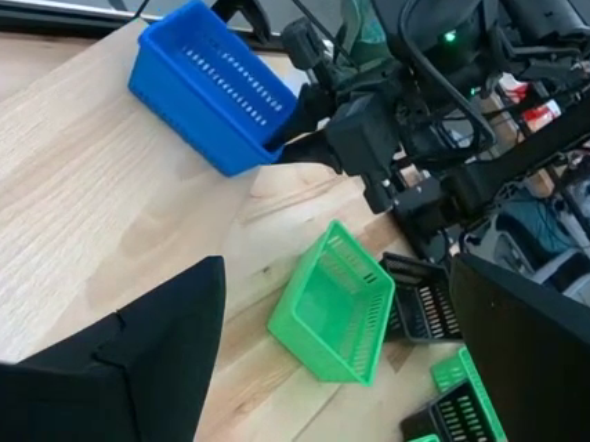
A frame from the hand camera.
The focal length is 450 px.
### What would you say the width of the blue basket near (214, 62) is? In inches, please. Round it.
6 in

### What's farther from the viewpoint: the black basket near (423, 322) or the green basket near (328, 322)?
the black basket

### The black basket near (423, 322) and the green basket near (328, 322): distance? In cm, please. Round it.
19 cm

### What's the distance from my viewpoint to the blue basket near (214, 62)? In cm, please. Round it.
47 cm

